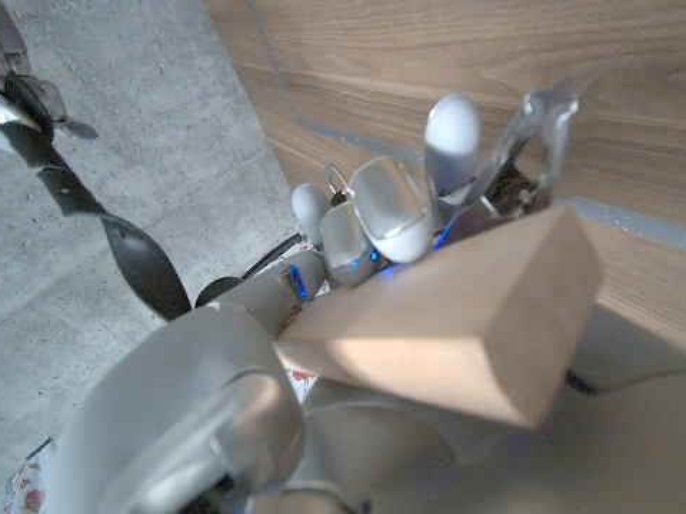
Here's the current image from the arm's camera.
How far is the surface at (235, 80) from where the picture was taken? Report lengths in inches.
Approx. 30.5 in

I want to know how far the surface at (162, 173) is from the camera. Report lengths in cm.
Approx. 76.0 cm

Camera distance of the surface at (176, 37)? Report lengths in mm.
Approx. 685 mm

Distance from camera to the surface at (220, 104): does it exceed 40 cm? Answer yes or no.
Yes

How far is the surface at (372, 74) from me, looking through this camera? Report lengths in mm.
Approx. 394 mm

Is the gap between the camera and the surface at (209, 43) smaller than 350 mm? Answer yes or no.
No

